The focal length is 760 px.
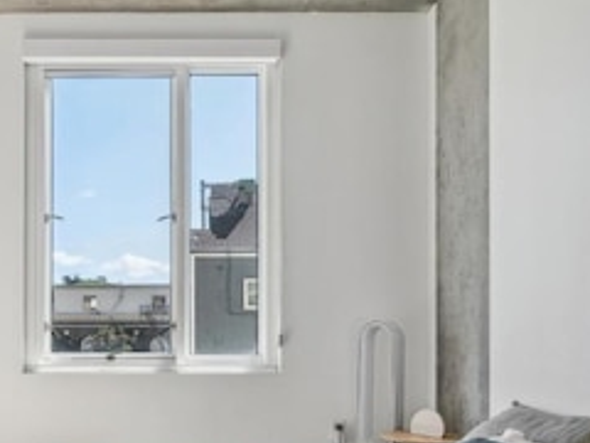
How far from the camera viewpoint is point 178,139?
406 centimetres

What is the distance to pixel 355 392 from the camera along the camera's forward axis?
392 centimetres

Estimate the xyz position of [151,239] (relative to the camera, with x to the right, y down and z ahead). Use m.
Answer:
(-0.78, 0.10, 4.01)

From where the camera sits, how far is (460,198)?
373cm

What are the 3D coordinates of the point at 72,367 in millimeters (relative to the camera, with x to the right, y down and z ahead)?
(-1158, 757, 3771)

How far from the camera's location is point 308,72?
13.5 feet

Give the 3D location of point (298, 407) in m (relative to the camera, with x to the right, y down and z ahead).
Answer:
(0.01, 0.96, 3.88)

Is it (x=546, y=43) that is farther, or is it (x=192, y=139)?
(x=192, y=139)

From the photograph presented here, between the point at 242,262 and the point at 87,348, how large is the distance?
94 cm

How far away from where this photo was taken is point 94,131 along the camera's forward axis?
4.03 metres

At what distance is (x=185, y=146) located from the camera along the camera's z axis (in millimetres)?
4067

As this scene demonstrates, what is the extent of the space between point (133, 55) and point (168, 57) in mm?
176

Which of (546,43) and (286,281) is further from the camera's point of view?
(286,281)

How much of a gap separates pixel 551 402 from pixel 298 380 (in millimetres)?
1437

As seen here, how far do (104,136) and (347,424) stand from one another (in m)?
1.97

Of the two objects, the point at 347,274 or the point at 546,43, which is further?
the point at 347,274

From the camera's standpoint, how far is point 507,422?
263 cm

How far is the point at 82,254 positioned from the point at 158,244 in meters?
0.41

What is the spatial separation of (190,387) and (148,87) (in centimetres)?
160

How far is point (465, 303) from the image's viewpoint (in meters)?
3.62

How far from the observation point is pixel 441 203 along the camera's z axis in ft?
13.1
